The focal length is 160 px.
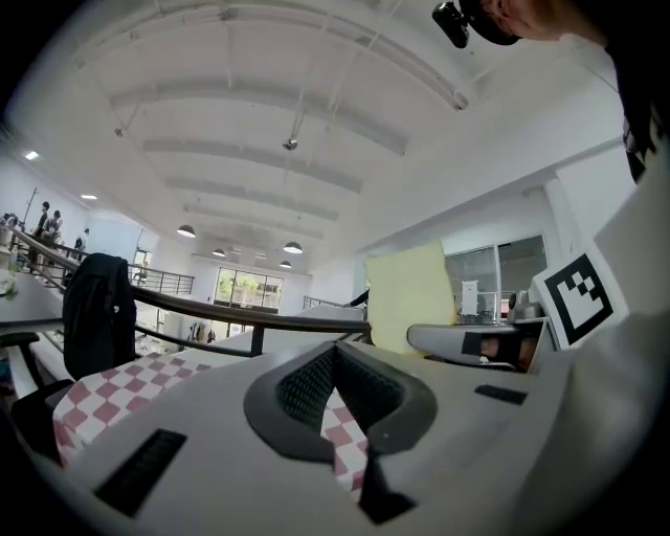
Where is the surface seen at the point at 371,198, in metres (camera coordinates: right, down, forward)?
(0.723, -1.336, 2.958)

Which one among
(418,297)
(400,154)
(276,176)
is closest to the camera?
(418,297)

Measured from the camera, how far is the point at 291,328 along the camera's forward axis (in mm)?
781

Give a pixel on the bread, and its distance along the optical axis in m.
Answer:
[410,296], 0.169 m

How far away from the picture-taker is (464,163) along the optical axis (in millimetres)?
1200

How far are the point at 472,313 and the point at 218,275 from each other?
8.348m

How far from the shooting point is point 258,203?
397.9cm

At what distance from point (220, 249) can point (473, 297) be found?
811.4cm

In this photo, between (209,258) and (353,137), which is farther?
(209,258)

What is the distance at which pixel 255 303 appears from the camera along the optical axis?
19.625ft

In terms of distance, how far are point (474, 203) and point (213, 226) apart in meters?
7.103

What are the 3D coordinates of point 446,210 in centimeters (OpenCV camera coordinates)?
(122.2, -59.6, 146.7)

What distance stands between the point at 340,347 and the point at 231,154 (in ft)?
12.401

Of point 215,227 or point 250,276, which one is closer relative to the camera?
point 215,227

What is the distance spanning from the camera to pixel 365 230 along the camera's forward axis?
303.2cm

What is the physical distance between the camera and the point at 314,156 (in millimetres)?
2597

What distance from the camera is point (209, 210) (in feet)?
13.377

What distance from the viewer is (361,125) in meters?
1.782
